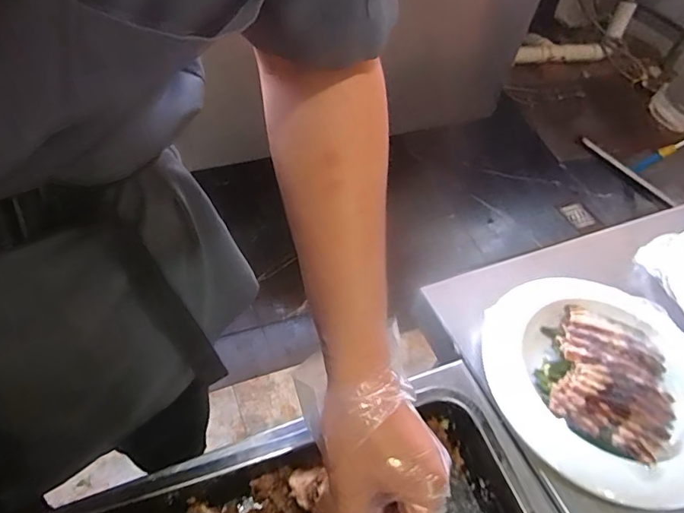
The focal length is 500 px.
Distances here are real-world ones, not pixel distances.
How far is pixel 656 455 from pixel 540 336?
149 millimetres

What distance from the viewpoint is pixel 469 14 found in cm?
188.0

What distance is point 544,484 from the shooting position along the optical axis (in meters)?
0.506

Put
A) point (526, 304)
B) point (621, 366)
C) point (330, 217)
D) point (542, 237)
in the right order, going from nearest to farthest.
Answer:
point (330, 217)
point (621, 366)
point (526, 304)
point (542, 237)

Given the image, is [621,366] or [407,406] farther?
[621,366]

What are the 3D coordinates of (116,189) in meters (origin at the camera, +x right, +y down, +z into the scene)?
(-0.142, -0.042, 0.297)

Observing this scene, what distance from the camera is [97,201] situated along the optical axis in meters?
0.286

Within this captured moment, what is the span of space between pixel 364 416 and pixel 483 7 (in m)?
1.868

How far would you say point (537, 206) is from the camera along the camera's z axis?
207.0 cm

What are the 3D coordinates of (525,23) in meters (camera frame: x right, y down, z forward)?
(0.632, -0.818, 1.788)

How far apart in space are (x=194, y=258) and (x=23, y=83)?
0.220 m

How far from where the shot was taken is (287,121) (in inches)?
14.33

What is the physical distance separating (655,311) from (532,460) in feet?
0.810

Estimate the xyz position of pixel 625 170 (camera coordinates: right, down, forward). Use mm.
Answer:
(1237, -382, 2320)

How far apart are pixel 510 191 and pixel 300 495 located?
191.1cm

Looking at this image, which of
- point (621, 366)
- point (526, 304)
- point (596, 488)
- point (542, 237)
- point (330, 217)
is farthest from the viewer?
point (542, 237)

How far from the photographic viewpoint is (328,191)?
0.355m

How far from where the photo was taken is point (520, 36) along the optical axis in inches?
71.96

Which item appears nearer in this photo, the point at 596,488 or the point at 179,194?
the point at 179,194

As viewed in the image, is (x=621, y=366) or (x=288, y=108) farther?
(x=621, y=366)

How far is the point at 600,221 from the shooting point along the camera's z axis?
2.040 metres

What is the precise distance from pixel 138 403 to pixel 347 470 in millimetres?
182

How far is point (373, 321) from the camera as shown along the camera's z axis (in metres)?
0.346
